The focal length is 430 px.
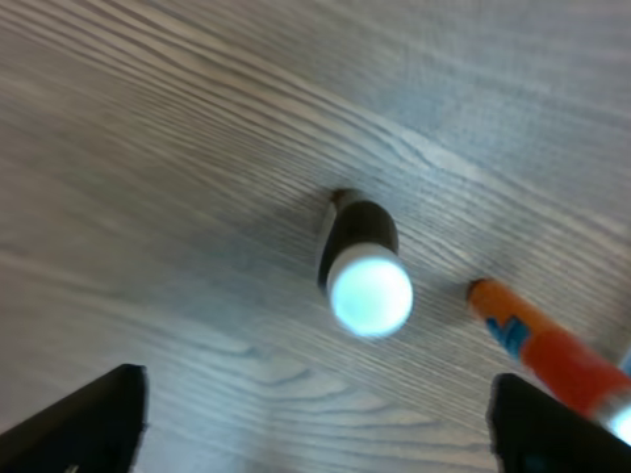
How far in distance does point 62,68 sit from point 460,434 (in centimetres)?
33.3

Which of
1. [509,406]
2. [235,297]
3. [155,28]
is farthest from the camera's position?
[235,297]

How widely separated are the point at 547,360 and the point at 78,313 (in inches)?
10.30

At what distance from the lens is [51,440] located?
6.3cm

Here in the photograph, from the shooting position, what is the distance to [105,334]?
0.27 m

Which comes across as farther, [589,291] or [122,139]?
[589,291]

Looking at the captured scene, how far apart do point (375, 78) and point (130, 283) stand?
0.19 m

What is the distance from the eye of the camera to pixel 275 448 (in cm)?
28.8

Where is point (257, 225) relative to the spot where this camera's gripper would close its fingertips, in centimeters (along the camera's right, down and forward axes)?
(-3.4, -4.1, 15.9)

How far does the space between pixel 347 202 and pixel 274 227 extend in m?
0.05

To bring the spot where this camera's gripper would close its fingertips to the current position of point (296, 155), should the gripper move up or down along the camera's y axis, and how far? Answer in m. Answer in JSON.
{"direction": "up", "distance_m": 0.080}

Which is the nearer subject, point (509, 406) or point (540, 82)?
point (509, 406)

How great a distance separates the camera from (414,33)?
232mm

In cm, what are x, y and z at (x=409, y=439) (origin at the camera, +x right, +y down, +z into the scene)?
(6.4, 13.8, 28.7)

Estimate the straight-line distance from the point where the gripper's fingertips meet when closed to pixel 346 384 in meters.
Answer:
0.19

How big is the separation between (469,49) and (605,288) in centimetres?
17.0

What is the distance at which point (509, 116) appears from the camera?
0.24 meters

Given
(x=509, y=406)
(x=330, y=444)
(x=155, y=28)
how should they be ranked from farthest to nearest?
1. (x=330, y=444)
2. (x=155, y=28)
3. (x=509, y=406)

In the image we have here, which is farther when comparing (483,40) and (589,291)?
(589,291)

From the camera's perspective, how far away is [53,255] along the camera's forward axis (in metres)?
0.26

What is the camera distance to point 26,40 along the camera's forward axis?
0.759 ft

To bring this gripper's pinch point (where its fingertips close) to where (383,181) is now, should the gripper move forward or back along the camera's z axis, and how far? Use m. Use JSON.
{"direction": "forward", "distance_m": 0.154}

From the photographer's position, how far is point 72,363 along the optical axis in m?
0.27

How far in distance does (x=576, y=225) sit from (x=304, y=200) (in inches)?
6.50

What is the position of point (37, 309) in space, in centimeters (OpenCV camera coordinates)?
(-17.4, 4.6, 26.5)

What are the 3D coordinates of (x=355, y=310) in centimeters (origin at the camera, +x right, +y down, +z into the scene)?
(1.4, 2.5, 14.5)

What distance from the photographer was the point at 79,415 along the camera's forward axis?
7.0 centimetres
